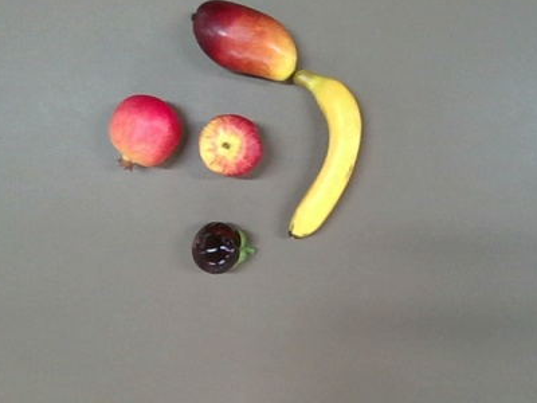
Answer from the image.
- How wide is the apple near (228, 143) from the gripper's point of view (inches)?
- 2.7in.
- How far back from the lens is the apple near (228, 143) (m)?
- 0.570m.
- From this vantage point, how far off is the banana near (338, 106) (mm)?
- 579mm.
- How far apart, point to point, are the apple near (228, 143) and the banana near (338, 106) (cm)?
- 13.0cm.
